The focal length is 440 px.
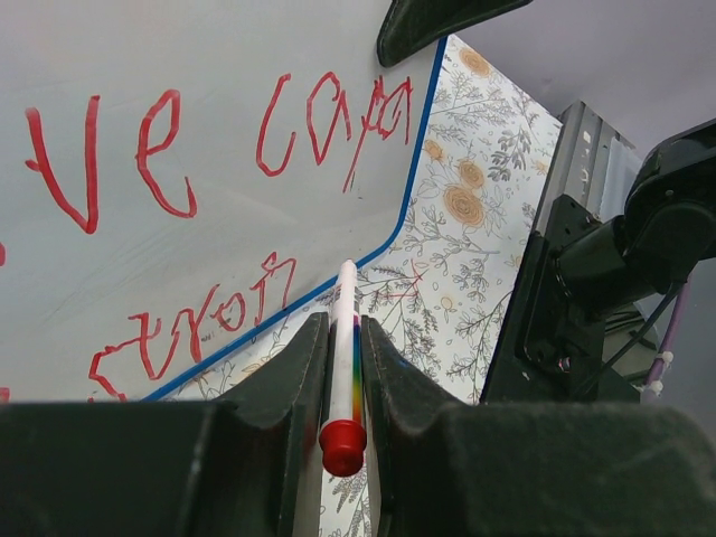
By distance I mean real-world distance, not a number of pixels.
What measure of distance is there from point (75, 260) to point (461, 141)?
343 mm

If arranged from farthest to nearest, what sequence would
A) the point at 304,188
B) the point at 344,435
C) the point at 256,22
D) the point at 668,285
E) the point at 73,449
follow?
the point at 668,285
the point at 304,188
the point at 256,22
the point at 344,435
the point at 73,449

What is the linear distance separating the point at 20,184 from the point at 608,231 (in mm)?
336

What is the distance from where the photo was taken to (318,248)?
0.222 m

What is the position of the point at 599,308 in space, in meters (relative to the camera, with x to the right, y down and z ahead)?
(0.192, 0.027, 0.335)

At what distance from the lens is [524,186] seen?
0.405m

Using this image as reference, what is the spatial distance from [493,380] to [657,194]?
15.2 centimetres

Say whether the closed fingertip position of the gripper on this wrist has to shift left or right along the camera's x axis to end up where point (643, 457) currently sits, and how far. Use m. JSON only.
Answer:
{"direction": "right", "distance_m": 0.023}

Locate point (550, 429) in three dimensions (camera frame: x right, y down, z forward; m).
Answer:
(0.015, 0.012, 0.033)

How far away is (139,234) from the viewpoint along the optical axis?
13.4 cm

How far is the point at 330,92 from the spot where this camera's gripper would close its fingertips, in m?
0.087

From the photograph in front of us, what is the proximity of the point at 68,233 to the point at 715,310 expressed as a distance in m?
0.576

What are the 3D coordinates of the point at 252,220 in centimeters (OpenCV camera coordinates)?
(-3.8, -2.0, 17.1)

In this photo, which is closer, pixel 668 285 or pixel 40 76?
pixel 40 76

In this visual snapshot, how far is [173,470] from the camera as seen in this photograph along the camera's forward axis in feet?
0.100

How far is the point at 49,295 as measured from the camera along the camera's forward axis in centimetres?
12.2

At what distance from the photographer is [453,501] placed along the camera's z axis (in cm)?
3.6

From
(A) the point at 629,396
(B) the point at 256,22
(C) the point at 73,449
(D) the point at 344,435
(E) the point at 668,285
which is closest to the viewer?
(C) the point at 73,449

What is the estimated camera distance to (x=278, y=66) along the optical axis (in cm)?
13.9

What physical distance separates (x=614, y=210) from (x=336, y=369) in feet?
1.501

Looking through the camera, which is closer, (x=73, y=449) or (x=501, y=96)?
(x=73, y=449)

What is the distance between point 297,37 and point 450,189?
0.781ft

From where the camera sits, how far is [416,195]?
33.4cm

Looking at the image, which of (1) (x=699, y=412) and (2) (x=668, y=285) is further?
(1) (x=699, y=412)

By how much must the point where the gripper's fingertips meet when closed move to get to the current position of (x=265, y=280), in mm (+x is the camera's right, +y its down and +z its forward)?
(-37, -14, 53)

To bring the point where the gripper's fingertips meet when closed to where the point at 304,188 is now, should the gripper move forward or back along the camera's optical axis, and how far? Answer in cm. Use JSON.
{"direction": "forward", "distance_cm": 3.6}

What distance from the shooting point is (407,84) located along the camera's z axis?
0.200 meters
